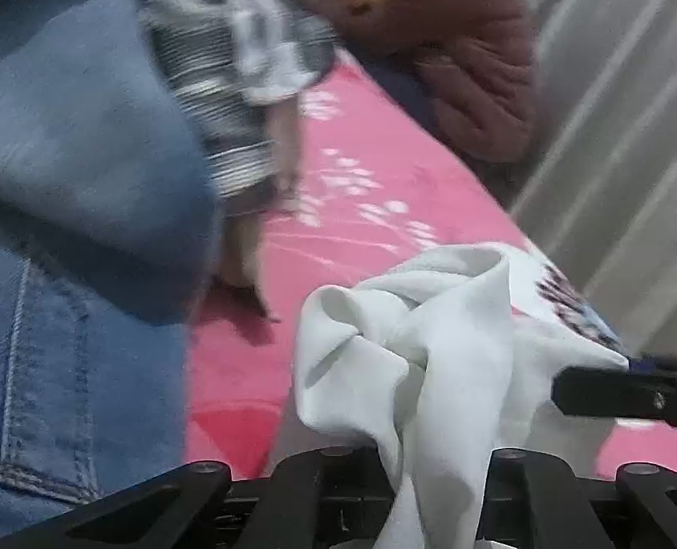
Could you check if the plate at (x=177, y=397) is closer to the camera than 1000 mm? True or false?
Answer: I can't answer that: there isn't a plate in the photo.
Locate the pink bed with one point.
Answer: (x=358, y=208)
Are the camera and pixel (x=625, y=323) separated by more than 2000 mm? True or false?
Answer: false
